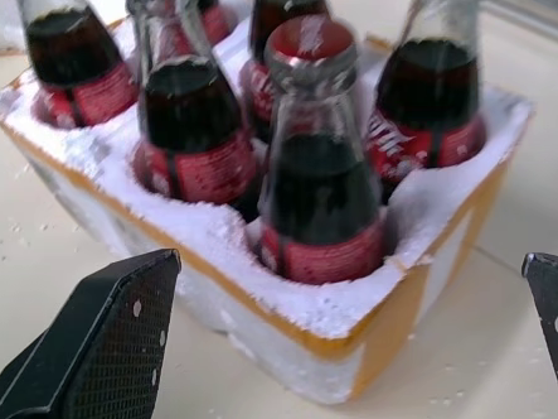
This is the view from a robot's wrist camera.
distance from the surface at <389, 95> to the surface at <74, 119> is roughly 16 centimetres
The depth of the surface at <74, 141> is 25 centimetres.
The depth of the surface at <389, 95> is 22 centimetres.
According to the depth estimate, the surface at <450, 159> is 22 centimetres from the camera.
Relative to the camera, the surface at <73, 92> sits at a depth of 26 centimetres.
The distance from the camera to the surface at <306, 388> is 24 centimetres.
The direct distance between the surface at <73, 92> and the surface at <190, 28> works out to 9 centimetres.
